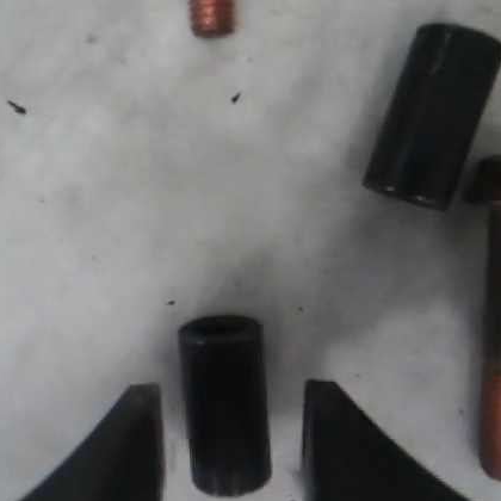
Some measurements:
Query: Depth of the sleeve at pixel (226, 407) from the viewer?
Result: Roughly 122 mm from the viewpoint.
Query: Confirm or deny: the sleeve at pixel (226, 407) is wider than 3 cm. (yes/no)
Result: no
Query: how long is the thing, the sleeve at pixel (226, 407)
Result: My estimate is 39 mm.
